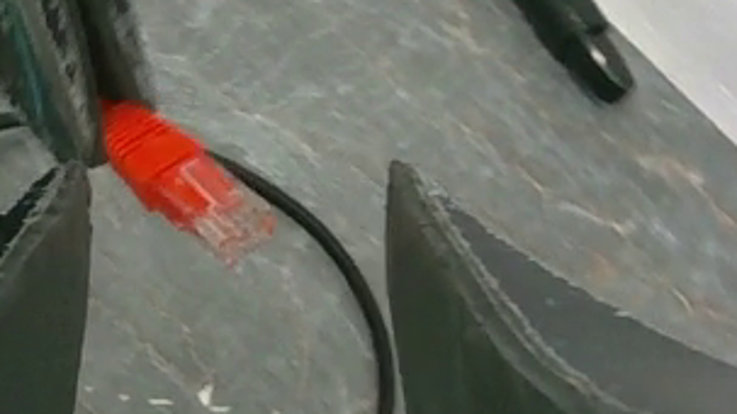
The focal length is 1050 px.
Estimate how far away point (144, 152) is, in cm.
19.1
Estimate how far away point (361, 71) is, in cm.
51.5
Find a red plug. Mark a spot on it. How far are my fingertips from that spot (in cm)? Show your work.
Where the fingertips would meet: at (239, 186), depth ≈ 14.9 cm
Red plug: at (164, 164), depth ≈ 18.8 cm
Forward = object depth − fingertip depth = 18.8 − 14.9 = 3.9 cm
Right of the fingertips ≈ -1.4 cm
Down from the fingertips ≈ 0.1 cm
Total distance = √(forward² + right² + down²) = √(3.9² + (-1.4)² + 0.1²) = 4.1 cm
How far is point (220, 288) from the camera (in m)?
0.415
